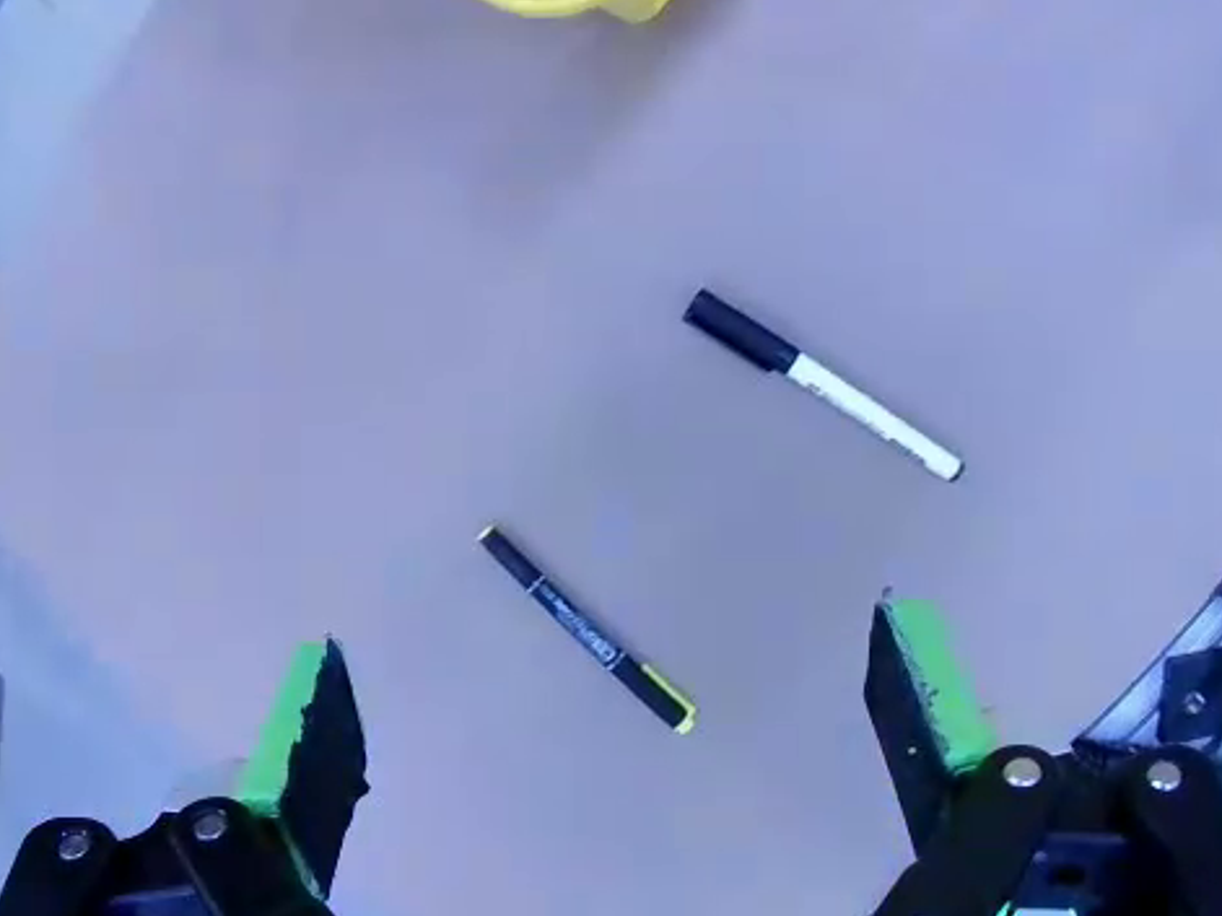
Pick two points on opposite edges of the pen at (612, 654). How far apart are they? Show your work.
Real span ≈ 13.2 cm
Endpoints: (481, 537), (690, 723)
Apparent span = √((690 − 481)² + (723 − 537)²) = 280 px
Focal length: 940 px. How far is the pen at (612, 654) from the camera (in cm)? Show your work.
Distance from the camera = focal length × real span ÷ apparent span = 940 × 13.2 ÷ 280 = 44.3 cm
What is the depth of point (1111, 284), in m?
0.35
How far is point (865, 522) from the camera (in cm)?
39.1
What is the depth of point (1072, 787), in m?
0.09
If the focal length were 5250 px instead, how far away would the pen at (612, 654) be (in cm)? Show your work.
Distance from the camera = focal length × real span ÷ apparent span = 5250 × 13.2 ÷ 280 = 247.5 cm
